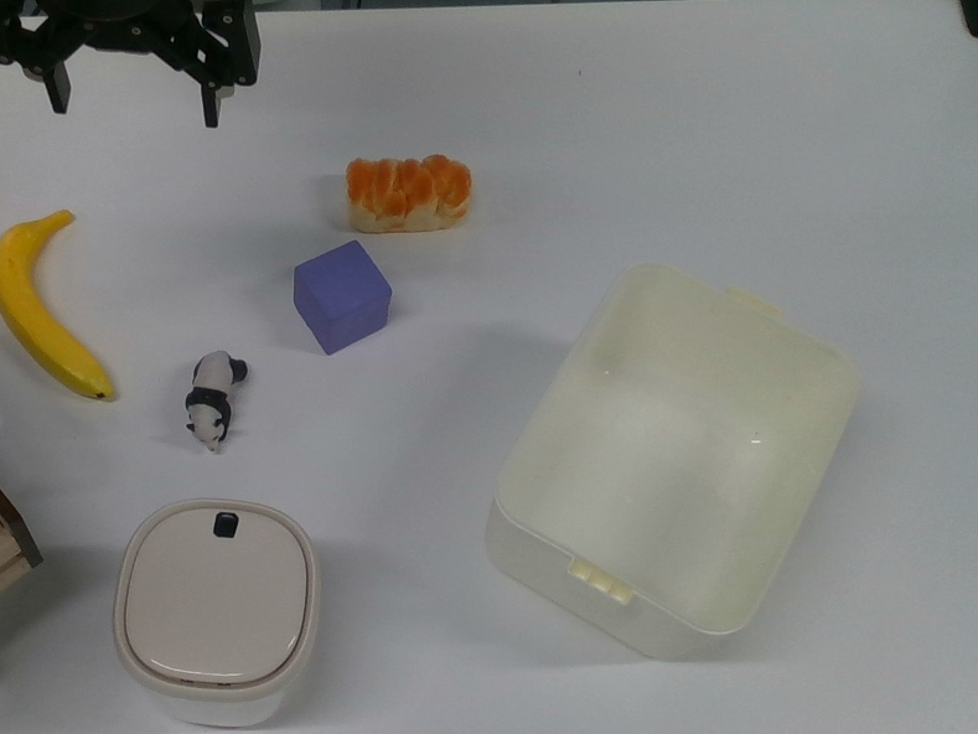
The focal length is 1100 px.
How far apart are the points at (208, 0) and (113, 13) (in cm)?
5.7
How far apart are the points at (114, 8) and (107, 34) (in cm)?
5.7
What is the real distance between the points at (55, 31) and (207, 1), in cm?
9.6
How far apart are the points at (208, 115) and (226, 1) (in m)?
0.093
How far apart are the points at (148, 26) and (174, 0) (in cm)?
2.3
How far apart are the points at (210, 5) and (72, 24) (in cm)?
7.6
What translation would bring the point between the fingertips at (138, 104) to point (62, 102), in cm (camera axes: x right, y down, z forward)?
-4.4, 0.2, -1.1
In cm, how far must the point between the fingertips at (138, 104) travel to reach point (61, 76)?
4.8
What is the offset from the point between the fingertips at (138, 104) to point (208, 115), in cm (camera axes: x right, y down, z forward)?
4.5, 1.1, -1.5
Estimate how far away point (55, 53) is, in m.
0.618
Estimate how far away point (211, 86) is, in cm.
63.8
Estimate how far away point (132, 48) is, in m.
0.617
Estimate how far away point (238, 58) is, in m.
0.615
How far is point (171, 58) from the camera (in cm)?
61.3
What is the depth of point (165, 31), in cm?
60.2
